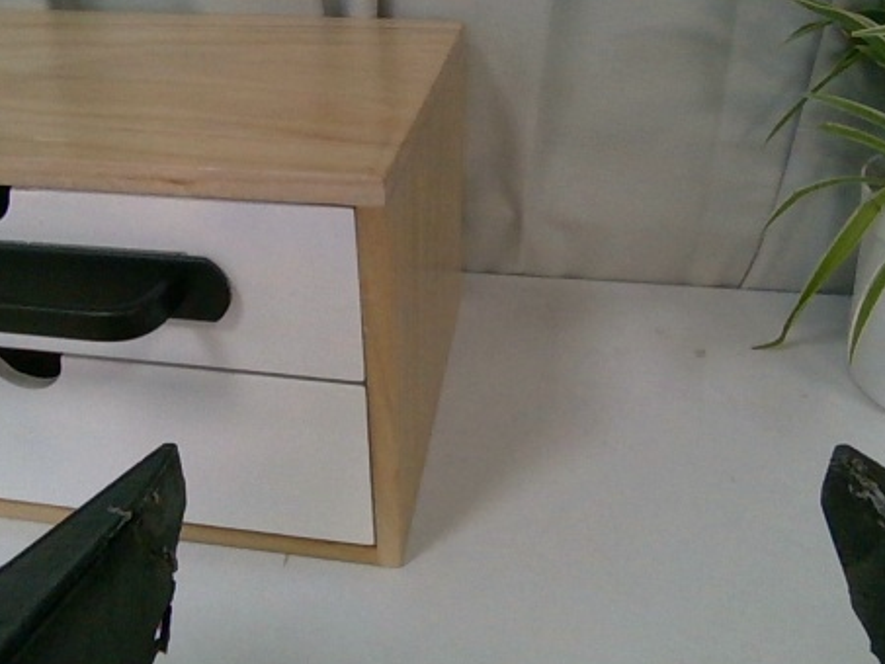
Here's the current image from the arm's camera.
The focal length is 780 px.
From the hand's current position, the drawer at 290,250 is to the left.
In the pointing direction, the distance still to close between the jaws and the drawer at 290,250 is 18.6 cm.
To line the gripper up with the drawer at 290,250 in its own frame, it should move 5.9 cm to the left and 6.5 cm down.
